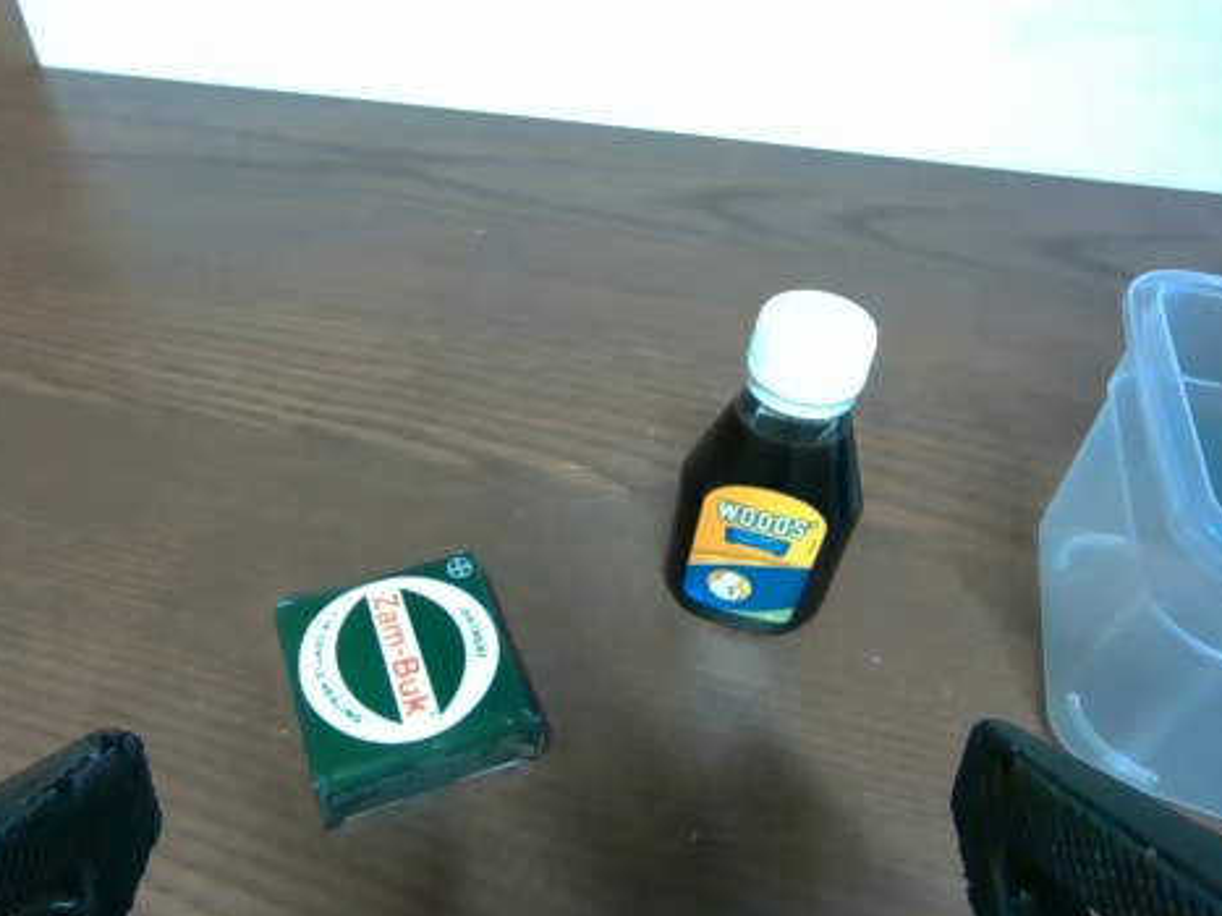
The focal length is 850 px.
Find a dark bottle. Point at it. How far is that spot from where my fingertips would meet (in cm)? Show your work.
Where the fingertips would meet: pixel (525, 774), depth: about 9.5 cm
Dark bottle: pixel (770, 475), depth: about 23.6 cm
Forward = object depth - fingertip depth = 23.6 - 9.5 = 14.1 cm
Right of the fingertips: about 6.7 cm
Down from the fingertips: about -3.3 cm
Total distance = sqrt(forward^2 + right^2 + down^2) = sqrt(14.1^2 + 6.7^2 + (-3.3)^2) = 16.0 cm
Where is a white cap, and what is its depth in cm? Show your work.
Location: (817, 331)
Edges: (790, 415), (830, 293)
Span in the image = sqrt((830 - 790)^2 + (415 - 293)^2) = 128 px
Actual span: about 3.4 cm
Distance from the camera = focal length * actual span / span in the image = 850 * 3.4 / 128 = 22.6 cm
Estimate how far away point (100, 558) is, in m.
0.299
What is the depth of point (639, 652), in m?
0.275
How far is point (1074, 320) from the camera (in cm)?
41.9
